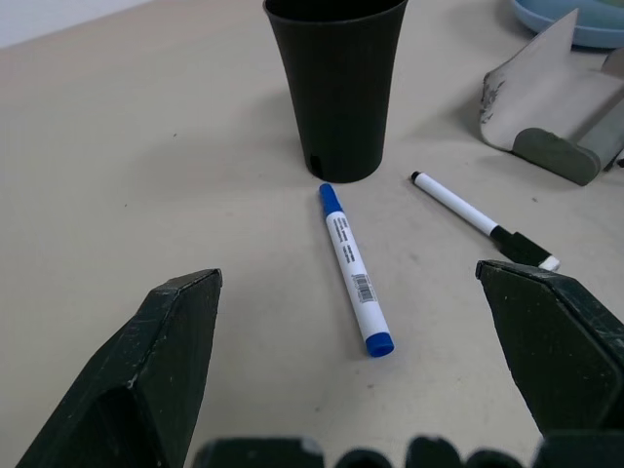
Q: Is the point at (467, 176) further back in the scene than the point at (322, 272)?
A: Yes.
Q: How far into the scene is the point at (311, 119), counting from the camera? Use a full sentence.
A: In camera coordinates, the point at (311, 119) has a depth of 0.222 m.
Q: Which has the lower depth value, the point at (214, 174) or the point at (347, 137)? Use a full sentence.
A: In this photo, of the point at (214, 174) and the point at (347, 137), the one closer to the camera is the point at (347, 137).
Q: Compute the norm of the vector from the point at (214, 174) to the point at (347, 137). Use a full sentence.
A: The vector from the point at (214, 174) to the point at (347, 137) has a length of 0.097 m.
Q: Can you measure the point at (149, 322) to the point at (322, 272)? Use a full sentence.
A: The segment joining the point at (149, 322) and the point at (322, 272) has a length of 0.141 m.
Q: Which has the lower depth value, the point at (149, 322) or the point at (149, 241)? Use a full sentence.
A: Between the point at (149, 241) and the point at (149, 322), the nearer to the camera turns out to be the point at (149, 322).
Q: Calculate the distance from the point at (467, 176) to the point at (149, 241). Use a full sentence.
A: The 3D distance between the point at (467, 176) and the point at (149, 241) comes to 0.200 m.
